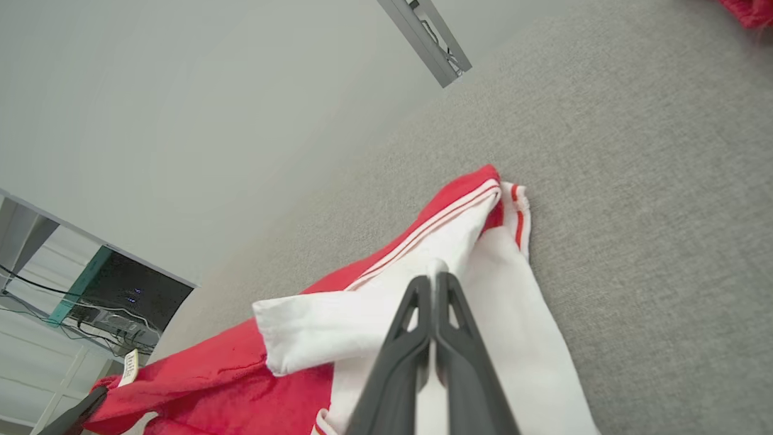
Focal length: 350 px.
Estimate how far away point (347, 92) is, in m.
0.673
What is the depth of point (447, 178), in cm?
26.0
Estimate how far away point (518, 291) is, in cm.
16.0
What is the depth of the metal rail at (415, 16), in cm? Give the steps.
True size ≈ 6.9 cm
Opposite edges: (399, 29), (433, 3)
Apparent size = √((433 - 399)² + (29 - 3)²) = 43 px
Distance from the camera = focal length · true size / apparent size = 350 · 6.9 / 43 = 56.2 cm
